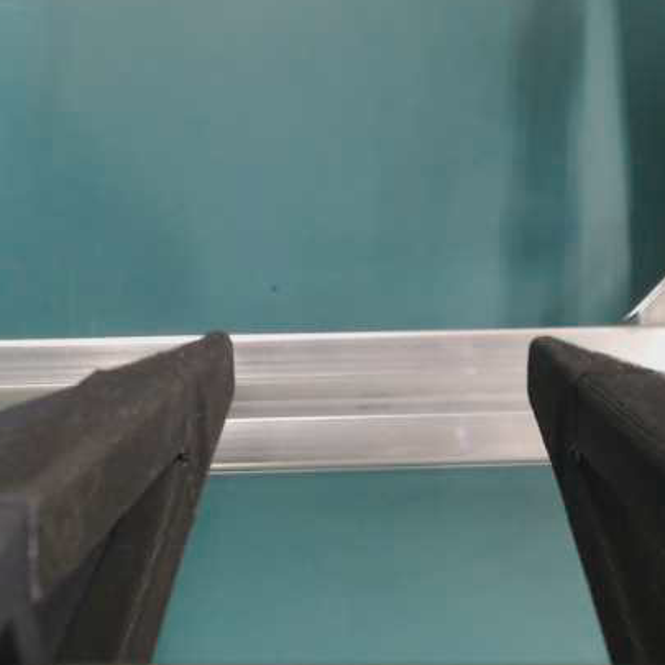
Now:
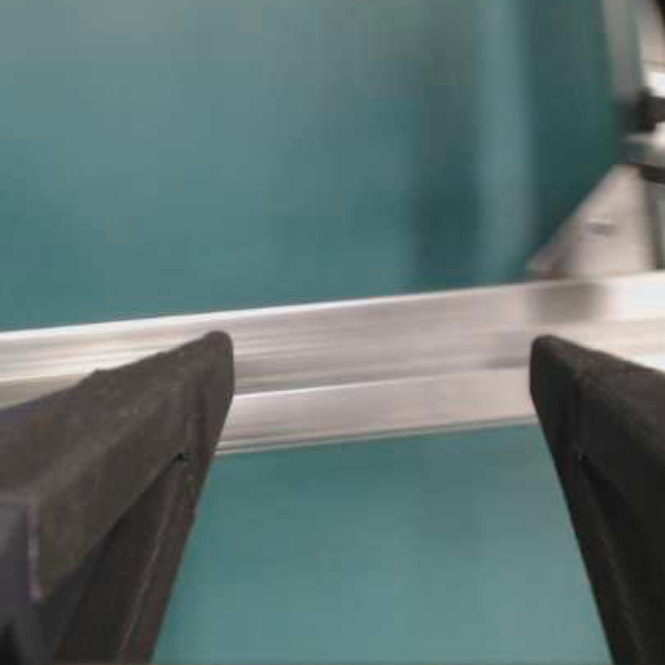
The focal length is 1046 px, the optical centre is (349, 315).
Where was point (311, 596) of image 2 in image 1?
[395, 618]
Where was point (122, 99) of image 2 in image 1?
[238, 115]
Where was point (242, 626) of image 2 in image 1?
[325, 642]
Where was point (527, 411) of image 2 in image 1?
hidden
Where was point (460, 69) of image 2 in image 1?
[570, 109]
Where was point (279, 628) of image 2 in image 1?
[362, 647]
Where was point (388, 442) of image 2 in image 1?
[479, 471]
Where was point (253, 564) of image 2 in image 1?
[340, 582]
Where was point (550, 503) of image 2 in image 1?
hidden
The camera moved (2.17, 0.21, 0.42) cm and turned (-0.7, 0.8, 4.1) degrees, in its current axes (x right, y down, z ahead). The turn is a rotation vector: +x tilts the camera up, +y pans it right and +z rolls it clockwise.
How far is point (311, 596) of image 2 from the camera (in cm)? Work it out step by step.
Match in image 1: (395, 618)
Lens distortion: small
Without the rotation = (395, 618) rotated by (0.7, -0.8, -4.1) degrees = (401, 600)
Shift in x = 401 - 311 = 90 px
Pixels from centre = 401 - 349 = 52 px
Depth = (focal length * move right - pixels from centre * move ahead) / shift = (1046 * 2.17 - 52 * 0.42) / 90 = (2269.82 - 21.84) / 90 = 2247.98 / 90 = 25.0 cm
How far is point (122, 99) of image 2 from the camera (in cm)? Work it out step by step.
Match in image 1: (238, 115)
Lens distortion: small
Without the rotation = (238, 115) rotated by (0.7, -0.8, -4.1) degrees = (208, 110)
Shift in x = 208 - 122 = 86 px
Pixels from centre = 208 - 349 = -141 px
Depth = (focal length * move right - pixels from centre * move ahead) / shift = (1046 * 2.17 - (-141) * 0.42) / 86 = (2269.82 - (-59.22)) / 86 = 2329.04 / 86 = 27.1 cm
